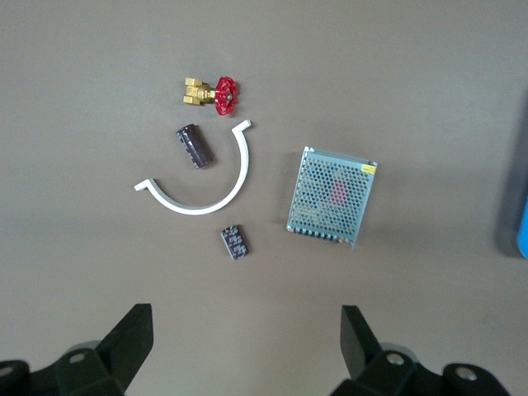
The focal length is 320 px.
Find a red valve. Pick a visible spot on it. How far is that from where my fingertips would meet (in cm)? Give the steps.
Where the fingertips would meet: pixel (246, 322), depth ≈ 16.4 cm
Red valve: pixel (226, 90), depth ≈ 42.6 cm
Ahead = object depth − fingertip depth = 42.6 − 16.4 = 26.2 cm
Right of the fingertips ≈ -4.3 cm
Down from the fingertips ≈ -21.1 cm
Total distance = √(ahead² + right² + down²) = √(26.2² + (-4.3)² + (-21.1)²) = 33.9 cm
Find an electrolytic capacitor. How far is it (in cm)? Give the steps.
Location: (190, 136)
Edges: (184, 127), (206, 165)
Size in pixels = √((206 − 184)² + (165 − 127)²) = 44 px
Actual size ≈ 6.1 cm
Distance = focal length × actual size / size in pixels = 320 × 6.1 / 44 = 44.4 cm
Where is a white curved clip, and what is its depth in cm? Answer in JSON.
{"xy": [149, 183], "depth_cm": 47.6}
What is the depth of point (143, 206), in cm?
50.8
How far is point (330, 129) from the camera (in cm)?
46.7
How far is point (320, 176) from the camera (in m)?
0.447
